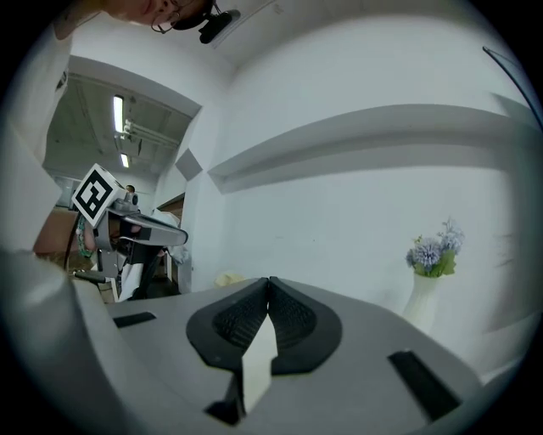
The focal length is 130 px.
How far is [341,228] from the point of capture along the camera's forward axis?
1.598ft

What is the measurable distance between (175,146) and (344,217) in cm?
336.1

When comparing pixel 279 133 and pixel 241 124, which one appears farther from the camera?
pixel 241 124

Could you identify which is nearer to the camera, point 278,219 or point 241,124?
point 278,219

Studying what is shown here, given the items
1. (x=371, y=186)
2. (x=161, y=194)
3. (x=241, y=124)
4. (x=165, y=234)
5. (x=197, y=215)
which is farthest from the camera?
(x=161, y=194)

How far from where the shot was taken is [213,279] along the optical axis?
3.056 feet

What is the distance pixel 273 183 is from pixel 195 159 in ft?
2.147

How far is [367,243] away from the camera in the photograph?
1.376ft

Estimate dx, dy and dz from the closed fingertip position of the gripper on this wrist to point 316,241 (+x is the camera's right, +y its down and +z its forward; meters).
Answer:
(0.193, 0.068, 0.433)

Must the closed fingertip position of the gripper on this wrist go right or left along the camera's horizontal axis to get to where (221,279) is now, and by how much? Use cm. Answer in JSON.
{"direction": "left", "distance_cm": 21.6}

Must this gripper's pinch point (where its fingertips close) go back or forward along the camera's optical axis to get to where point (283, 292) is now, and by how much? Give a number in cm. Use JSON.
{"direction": "back", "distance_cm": 2.2}

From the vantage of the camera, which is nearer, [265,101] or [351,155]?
[351,155]

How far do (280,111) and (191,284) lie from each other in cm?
126.6

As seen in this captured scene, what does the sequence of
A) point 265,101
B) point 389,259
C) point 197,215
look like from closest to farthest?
point 389,259 < point 265,101 < point 197,215

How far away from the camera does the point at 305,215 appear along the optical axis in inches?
23.13

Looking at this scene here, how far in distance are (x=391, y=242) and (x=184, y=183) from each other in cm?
189.8

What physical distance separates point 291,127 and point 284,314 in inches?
24.48

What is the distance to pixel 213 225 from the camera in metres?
0.961

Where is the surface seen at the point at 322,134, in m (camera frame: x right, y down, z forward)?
(0.223, -0.360, 0.504)

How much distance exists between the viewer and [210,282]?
91.3 cm

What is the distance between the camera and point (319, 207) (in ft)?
1.822

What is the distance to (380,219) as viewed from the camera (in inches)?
15.91

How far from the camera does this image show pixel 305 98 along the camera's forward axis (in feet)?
1.544

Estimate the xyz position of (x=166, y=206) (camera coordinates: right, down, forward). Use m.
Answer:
(-2.141, -0.165, 2.124)

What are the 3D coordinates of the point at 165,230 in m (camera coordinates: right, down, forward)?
(-0.159, 0.024, 0.156)

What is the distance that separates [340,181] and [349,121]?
25.1 cm

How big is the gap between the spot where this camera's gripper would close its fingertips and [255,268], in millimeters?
666
